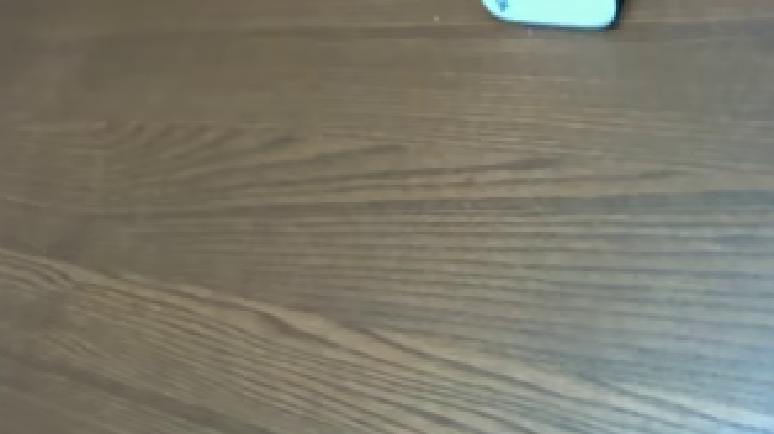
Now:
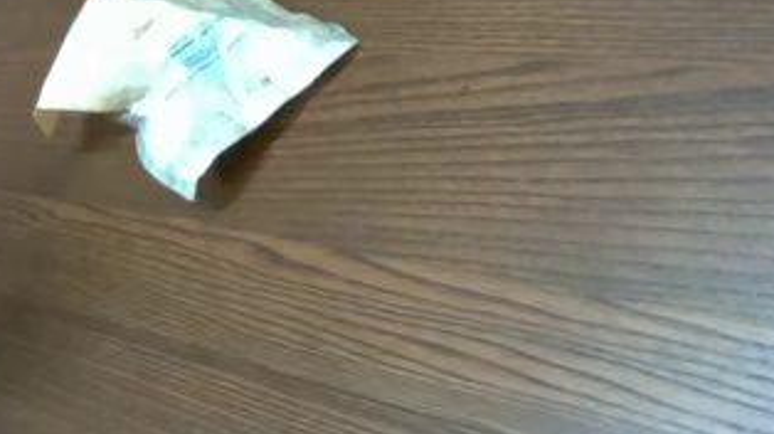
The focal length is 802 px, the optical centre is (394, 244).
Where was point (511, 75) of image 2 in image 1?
[512, 170]
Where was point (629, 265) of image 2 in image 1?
[617, 347]
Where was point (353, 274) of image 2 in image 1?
[358, 346]
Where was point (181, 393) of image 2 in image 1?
out of view
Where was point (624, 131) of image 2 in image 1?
[615, 226]
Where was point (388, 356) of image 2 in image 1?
[388, 424]
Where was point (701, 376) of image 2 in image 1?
out of view
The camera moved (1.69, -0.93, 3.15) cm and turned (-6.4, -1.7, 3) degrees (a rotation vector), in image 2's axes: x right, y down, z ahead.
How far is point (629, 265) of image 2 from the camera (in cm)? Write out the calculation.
Same point in image 1: (617, 347)
Lens distortion: small
Without the rotation = (617, 347) rotated by (6.4, 1.7, -3) degrees = (644, 245)
Parallax in y = 245 - 265 = -20 px
Pixels from centre = 245 - 244 = 1 px
Depth = (focal length * move down - pixels from centre * move ahead) / parallax = (802 * (-0.93) - 1 * 3.15) / (-20) = (-745.86 - 3.15) / (-20) = -749.01 / (-20) = 37.5 cm
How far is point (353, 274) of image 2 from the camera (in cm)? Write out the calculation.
Same point in image 1: (358, 346)
Lens distortion: small
Without the rotation = (358, 346) rotated by (6.4, 1.7, -3) degrees = (385, 257)
Parallax in x = 385 - 353 = 32 px
Pixels from centre = 385 - 394 = -9 px
Depth = (focal length * move right - pixels from centre * move ahead) / parallax = (802 * 1.69 - (-9) * 3.15) / 32 = (1355.38 - (-28.35)) / 32 = 1383.73 / 32 = 43.2 cm
